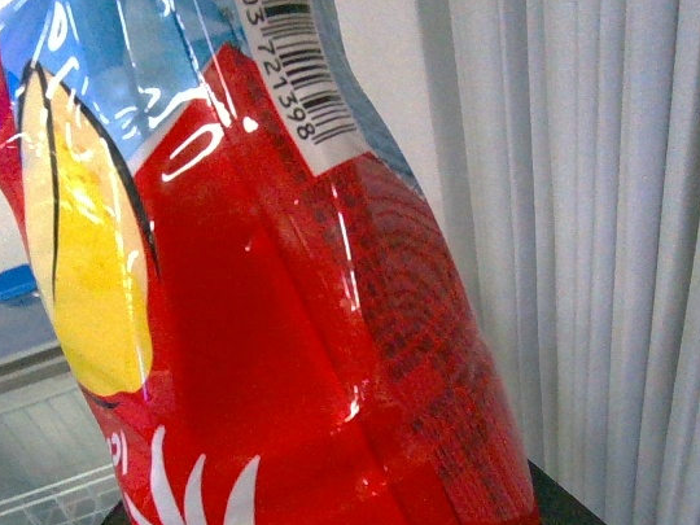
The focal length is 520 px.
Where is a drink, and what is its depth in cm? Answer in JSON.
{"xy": [302, 416], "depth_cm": 5.9}
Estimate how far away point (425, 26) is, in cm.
64.9
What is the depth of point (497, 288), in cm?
64.5
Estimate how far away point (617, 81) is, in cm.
34.9
